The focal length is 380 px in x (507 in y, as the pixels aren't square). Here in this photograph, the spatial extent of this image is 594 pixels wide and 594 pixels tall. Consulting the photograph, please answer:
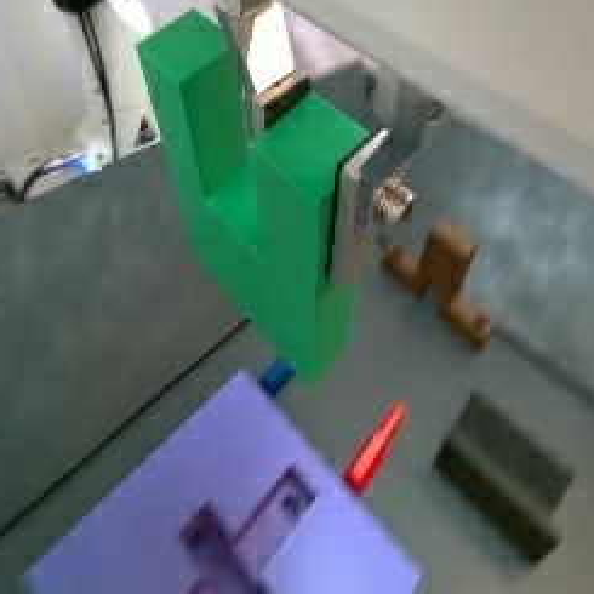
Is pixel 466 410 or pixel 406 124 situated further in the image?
pixel 466 410

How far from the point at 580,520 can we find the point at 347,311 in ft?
1.390

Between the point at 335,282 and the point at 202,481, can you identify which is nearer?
the point at 335,282

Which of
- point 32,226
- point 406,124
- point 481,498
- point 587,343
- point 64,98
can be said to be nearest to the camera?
point 406,124

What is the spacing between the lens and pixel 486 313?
0.590m

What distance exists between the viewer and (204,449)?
0.365 m

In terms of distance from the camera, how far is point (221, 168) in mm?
177

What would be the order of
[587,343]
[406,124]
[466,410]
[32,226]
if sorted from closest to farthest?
1. [406,124]
2. [32,226]
3. [466,410]
4. [587,343]

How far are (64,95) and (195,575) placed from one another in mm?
754

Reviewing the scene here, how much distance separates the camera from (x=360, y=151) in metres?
0.115

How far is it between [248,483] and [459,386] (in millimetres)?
313

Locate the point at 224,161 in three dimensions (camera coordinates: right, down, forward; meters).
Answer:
(-0.034, -0.047, 0.176)

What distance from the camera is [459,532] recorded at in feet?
1.316

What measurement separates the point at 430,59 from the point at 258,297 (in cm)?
12.6

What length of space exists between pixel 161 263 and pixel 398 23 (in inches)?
16.79

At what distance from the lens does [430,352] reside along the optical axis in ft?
1.778

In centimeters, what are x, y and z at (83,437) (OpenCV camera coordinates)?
(-22.9, 11.3, 39.7)

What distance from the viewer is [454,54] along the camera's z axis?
0.066 m

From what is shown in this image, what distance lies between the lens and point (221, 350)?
50.5 centimetres

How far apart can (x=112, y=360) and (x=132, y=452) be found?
0.262 ft

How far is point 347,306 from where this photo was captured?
6.86 inches

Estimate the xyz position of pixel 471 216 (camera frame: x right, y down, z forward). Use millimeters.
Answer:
(281, -97, 618)

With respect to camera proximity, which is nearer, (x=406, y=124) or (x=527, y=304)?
(x=406, y=124)
